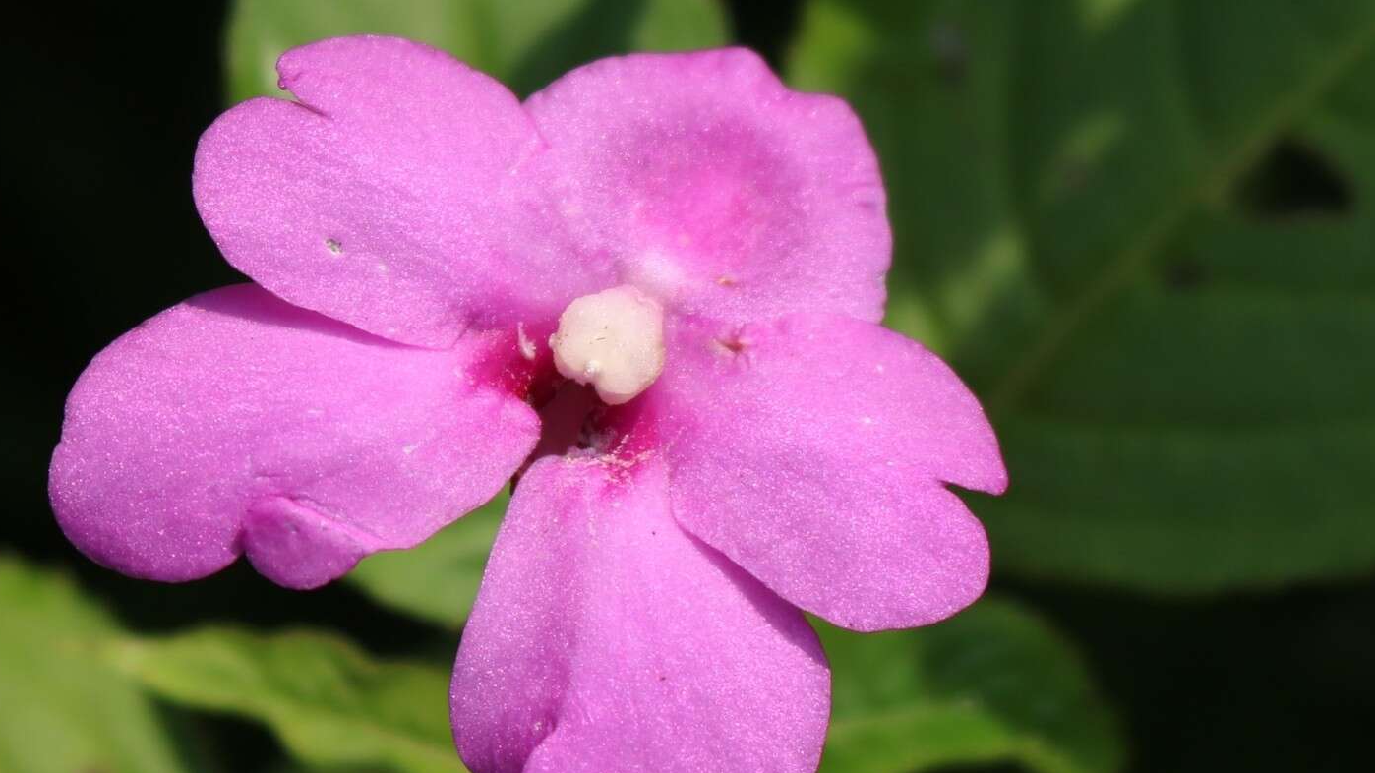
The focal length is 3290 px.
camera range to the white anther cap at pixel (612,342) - 0.116 meters.
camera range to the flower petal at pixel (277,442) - 0.112 meters.
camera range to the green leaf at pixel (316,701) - 0.130 meters.
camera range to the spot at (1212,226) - 0.151 meters.
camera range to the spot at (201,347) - 0.113 meters.
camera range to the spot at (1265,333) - 0.150 meters.
